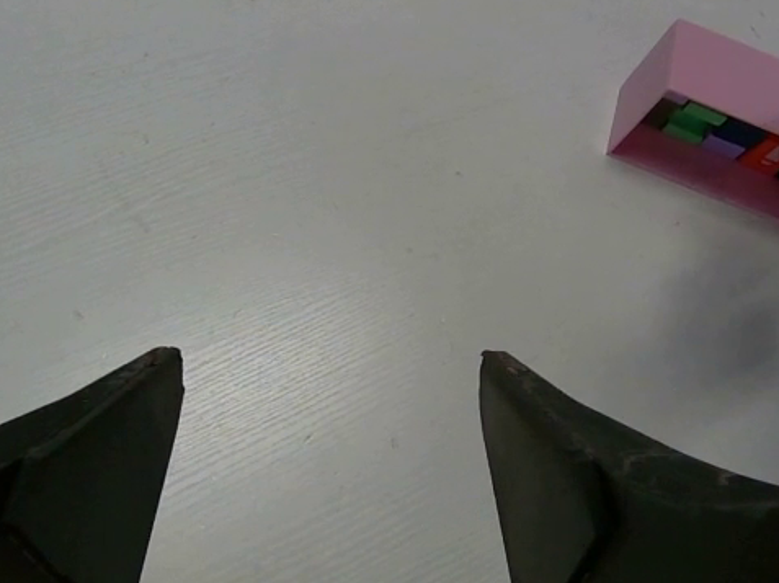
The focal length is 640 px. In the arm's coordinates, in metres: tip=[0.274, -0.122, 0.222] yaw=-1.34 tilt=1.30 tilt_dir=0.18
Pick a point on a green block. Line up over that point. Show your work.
Green block: at (716, 115)
Where the gripper would land: (261, 481)
Gap right in the image ≈ 0.297 m
Gap up in the image ≈ 0.250 m
Image right, in the arm's axes = (cos(yaw), sin(yaw)) = (cos(-1.34), sin(-1.34)) = (0.229, -0.973)
Image up, in the arm's axes = (-sin(yaw), cos(yaw)) = (0.973, 0.229)
Move = gap right × image right + gap up × image up = 0.297 × (0.229, -0.973) + 0.250 × (0.973, 0.229) = (0.311, -0.232) m
New position = tip + move = (0.274, -0.122) + (0.311, -0.232) = (0.585, -0.354) m
Length of the move = √(0.311² + (-0.232)²) = 0.388 m
Lined up already (within 0.02 m)? 0.388 ≥ 0.02, so no
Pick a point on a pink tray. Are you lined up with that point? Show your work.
Pink tray: at (712, 69)
Where the gripper would land: (261, 481)
Gap right in the image ≈ 0.271 m
Gap up in the image ≈ 0.258 m
Image right, in the arm's axes = (cos(yaw), sin(yaw)) = (cos(-1.34), sin(-1.34)) = (0.229, -0.973)
Image up, in the arm's axes = (-sin(yaw), cos(yaw)) = (0.973, 0.229)
Move = gap right × image right + gap up × image up = 0.271 × (0.229, -0.973) + 0.258 × (0.973, 0.229) = (0.313, -0.205) m
New position = tip + move = (0.274, -0.122) + (0.313, -0.205) = (0.587, -0.327) m
Length of the move = √(0.313² + (-0.205)²) = 0.374 m
Lined up (within 0.02 m)? 0.374 ≥ 0.02, so no
